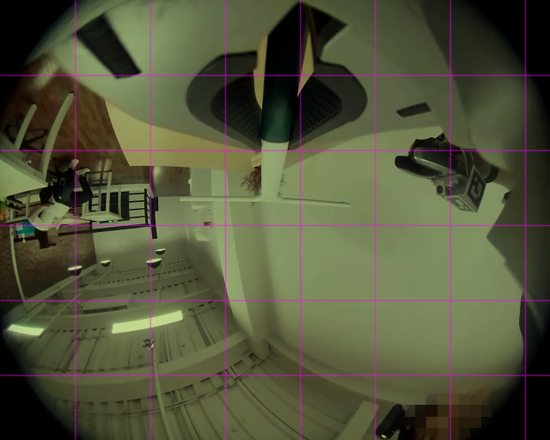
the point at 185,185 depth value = 308.5 cm
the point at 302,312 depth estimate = 95.5 cm
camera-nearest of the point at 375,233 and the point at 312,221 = the point at 375,233
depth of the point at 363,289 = 61.5 cm
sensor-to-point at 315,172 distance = 81.1 cm
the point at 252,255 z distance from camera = 127.6 cm
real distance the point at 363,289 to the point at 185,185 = 407.1 cm
